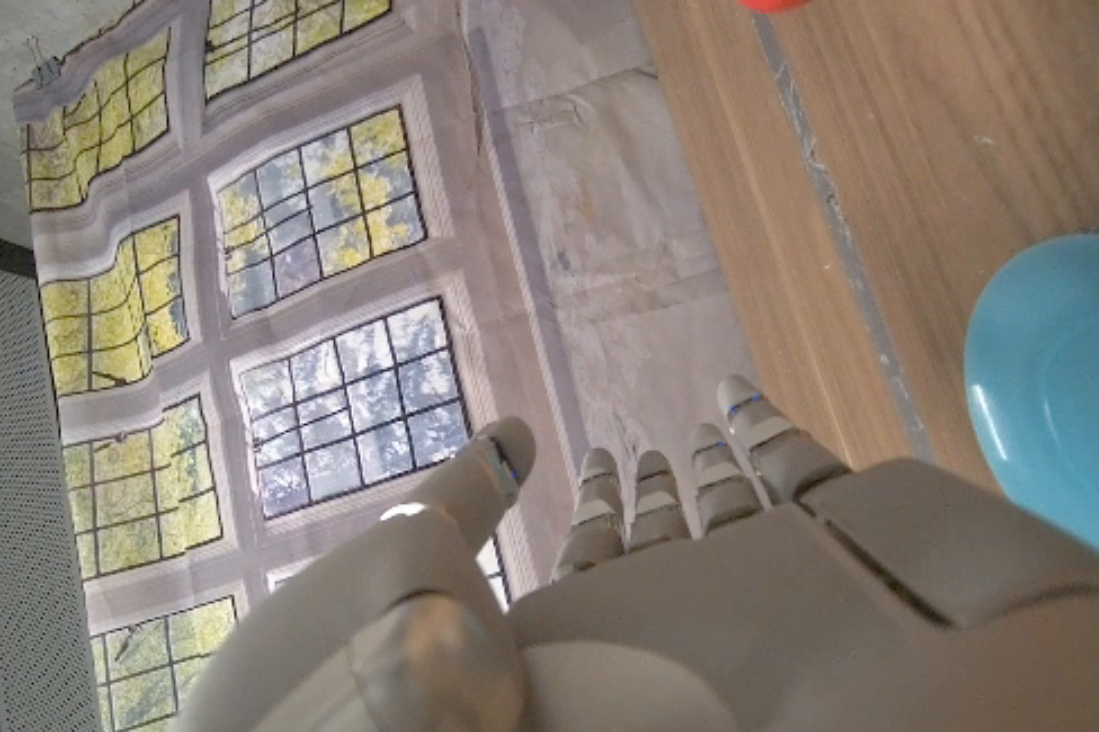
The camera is 12.4 centimeters above the tabletop.
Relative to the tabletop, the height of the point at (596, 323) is 14.0 centimeters.
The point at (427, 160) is 27.2 centimeters above the tabletop.
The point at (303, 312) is 46.3 centimeters above the tabletop.
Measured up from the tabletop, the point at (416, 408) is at 35.3 centimeters.
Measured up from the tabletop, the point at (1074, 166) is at 0.0 centimeters.
